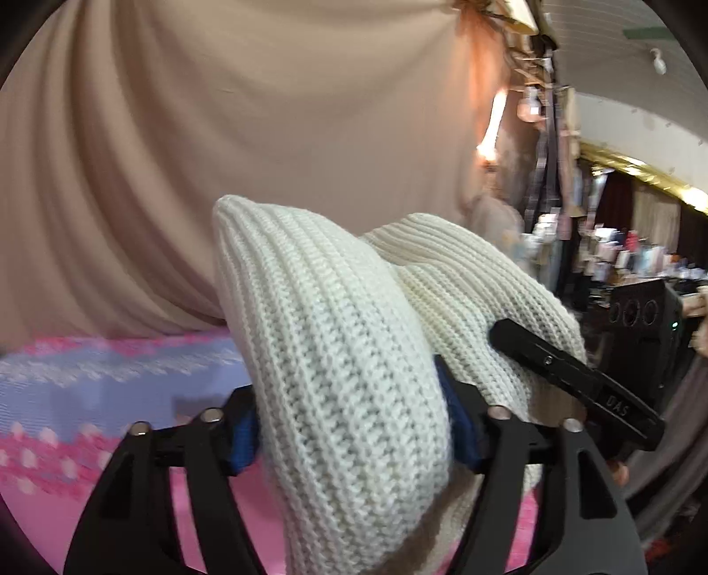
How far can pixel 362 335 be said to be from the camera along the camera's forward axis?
89 millimetres

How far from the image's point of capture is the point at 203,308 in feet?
1.62

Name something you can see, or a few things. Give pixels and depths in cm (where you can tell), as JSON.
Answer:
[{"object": "white knit sweater", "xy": [336, 345], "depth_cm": 8.6}, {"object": "bed", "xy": [79, 376]}]

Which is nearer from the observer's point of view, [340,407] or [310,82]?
[340,407]

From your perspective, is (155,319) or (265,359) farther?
(155,319)

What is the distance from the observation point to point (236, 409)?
8.5 cm

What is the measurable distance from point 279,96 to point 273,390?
42.4cm

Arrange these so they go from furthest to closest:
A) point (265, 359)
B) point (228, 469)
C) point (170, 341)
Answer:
point (170, 341) > point (265, 359) > point (228, 469)

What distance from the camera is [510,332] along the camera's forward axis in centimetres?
12.1

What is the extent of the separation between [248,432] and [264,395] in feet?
0.05

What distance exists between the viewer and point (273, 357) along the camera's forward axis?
0.287 feet

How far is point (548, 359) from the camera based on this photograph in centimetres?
10.9

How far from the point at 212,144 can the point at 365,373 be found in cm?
38.7

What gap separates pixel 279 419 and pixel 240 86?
1.367ft

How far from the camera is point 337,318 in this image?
0.09 meters

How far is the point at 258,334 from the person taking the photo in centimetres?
9.3

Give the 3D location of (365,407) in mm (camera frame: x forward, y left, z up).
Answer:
(78, -4, -35)

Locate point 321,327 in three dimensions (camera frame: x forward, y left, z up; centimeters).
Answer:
(8.8, 0.9, -1.2)
